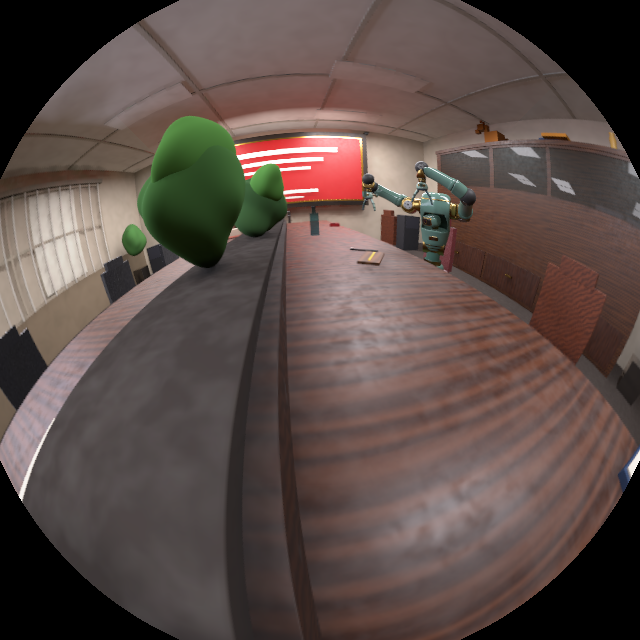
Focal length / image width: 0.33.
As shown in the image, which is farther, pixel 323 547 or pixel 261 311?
pixel 261 311

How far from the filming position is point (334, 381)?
0.326m

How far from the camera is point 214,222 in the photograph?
0.378 m

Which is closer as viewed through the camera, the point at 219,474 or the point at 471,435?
the point at 219,474

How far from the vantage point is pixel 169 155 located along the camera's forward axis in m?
0.227

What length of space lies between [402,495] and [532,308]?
3321 millimetres

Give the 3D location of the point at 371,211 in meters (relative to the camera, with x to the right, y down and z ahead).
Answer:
(1.402, -2.954, 5.096)

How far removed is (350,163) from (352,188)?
65.6cm

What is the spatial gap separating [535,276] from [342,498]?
333.0cm

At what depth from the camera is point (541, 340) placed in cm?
33.9

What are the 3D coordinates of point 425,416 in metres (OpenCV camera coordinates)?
(0.149, 0.136, 0.250)

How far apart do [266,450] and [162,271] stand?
62.40 inches

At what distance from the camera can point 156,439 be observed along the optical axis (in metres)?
0.112

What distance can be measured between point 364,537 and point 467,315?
1.794 feet

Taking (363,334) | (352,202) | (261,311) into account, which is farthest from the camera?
(352,202)

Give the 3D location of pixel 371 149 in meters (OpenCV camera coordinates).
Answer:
(1.364, -4.514, 4.175)

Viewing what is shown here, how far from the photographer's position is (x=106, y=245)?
2769 mm

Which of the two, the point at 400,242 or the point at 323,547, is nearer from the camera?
the point at 323,547

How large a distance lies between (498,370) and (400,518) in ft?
1.060

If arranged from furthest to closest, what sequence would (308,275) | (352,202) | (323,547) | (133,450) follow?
(352,202)
(308,275)
(323,547)
(133,450)

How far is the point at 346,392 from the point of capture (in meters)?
0.305

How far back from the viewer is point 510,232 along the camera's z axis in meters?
1.985

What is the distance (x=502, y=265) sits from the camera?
7.498ft
